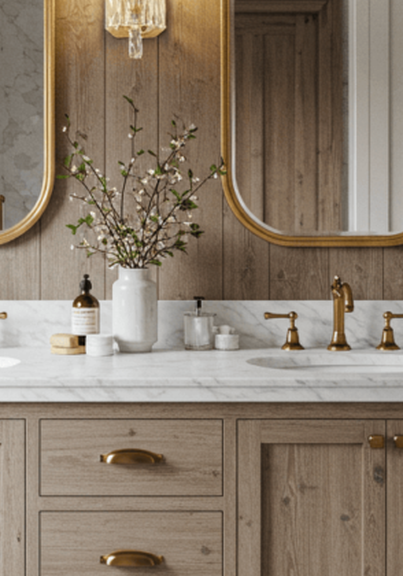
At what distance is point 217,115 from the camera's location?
8.53 feet

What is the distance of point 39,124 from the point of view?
2.56 meters

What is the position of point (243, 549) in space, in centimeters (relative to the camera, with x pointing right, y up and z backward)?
(8, -52, -216)

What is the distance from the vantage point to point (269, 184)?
2.60m

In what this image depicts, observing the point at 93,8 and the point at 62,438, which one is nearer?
the point at 62,438

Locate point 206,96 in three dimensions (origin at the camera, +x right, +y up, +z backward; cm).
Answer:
(1, 47, -259)

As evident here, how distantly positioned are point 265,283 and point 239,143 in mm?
349

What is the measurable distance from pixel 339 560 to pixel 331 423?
0.91 feet

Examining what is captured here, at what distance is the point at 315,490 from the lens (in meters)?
2.18

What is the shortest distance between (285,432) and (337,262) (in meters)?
0.62

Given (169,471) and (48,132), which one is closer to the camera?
(169,471)

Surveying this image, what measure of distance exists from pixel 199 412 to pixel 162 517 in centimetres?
22

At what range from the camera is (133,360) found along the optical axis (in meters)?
2.34

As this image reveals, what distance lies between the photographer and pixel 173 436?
2141 mm

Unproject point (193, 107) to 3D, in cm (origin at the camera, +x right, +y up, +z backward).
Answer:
(-2, 44, -260)

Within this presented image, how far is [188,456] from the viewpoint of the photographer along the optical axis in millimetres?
2146

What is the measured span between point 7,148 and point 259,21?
2.26 ft

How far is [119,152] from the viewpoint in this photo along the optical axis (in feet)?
8.50

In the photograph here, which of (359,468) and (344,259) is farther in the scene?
(344,259)

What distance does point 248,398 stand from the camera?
2.13m

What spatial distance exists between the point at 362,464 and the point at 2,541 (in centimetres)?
74
